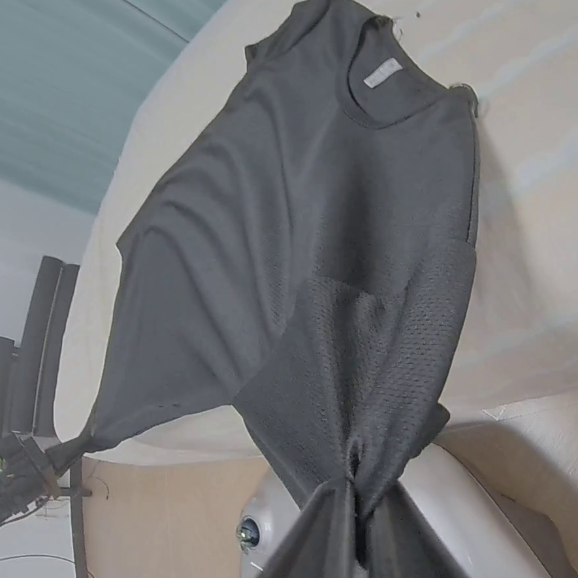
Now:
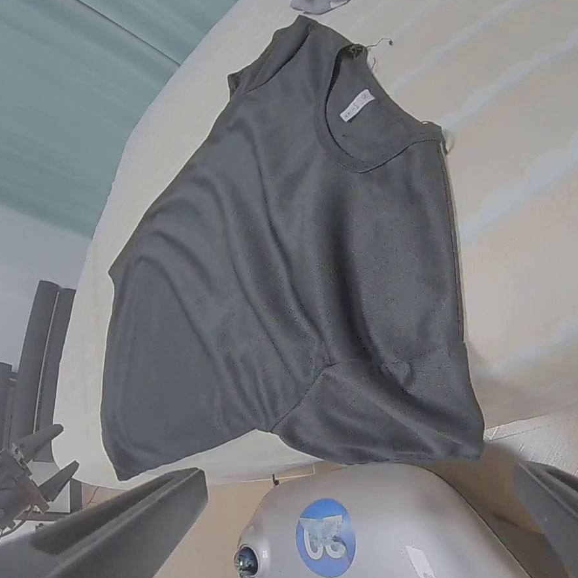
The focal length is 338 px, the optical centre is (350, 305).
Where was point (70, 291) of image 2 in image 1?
[74, 267]
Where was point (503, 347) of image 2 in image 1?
[532, 313]
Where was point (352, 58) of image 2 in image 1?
[377, 29]
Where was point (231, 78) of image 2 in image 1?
[248, 49]
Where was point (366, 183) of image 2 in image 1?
[389, 151]
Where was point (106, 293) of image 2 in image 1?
[112, 265]
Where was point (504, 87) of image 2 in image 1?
[535, 59]
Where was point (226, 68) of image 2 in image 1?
[243, 40]
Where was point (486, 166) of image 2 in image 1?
[518, 134]
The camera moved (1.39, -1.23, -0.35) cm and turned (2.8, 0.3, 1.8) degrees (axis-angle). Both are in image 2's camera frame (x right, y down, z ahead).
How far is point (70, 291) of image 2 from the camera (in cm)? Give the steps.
Match in image 1: (74, 267)
Lens distortion: too large to triangulate
Depth by eye ≈ 201.5 cm
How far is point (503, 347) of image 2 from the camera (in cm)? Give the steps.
Match in image 1: (532, 313)
Lens distortion: too large to triangulate
Depth by eye ≈ 15.9 cm
